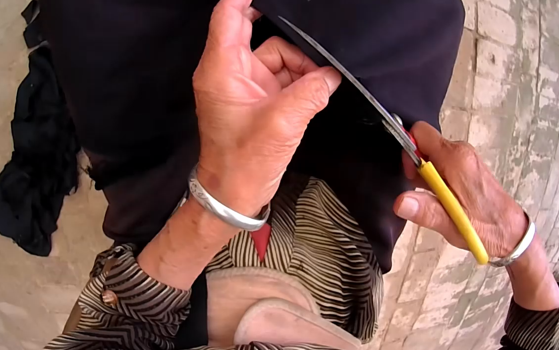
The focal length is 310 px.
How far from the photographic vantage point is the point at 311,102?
16.5 cm

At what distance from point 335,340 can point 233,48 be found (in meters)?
0.28

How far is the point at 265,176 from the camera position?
163mm

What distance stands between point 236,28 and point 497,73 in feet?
3.10

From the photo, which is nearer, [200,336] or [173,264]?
[173,264]

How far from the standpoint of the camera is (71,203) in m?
0.71

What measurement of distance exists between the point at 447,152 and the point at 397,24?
98 mm

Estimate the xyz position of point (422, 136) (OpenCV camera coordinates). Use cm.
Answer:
(10.9, -3.2, 21.6)

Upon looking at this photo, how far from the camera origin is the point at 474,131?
79.8cm

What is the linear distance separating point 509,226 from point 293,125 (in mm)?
172

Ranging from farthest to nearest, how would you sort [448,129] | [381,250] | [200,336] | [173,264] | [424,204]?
[448,129] > [381,250] > [200,336] > [173,264] > [424,204]

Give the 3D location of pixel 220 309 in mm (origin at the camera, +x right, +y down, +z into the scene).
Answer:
(-55, 123, 258)

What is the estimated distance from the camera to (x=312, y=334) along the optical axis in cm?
26.5

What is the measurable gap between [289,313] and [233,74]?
0.709 ft

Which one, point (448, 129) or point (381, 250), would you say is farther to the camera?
point (448, 129)

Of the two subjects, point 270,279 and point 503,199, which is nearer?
point 503,199

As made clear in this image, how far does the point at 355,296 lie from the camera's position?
0.30 meters

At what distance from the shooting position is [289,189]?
358 millimetres

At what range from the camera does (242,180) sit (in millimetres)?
161

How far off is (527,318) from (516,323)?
0.060 ft

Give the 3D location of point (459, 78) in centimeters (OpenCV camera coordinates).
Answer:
(51.4, -29.0, 73.9)

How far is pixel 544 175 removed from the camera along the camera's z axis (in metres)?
0.93

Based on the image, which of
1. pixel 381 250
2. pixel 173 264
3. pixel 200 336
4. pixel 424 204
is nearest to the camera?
pixel 424 204
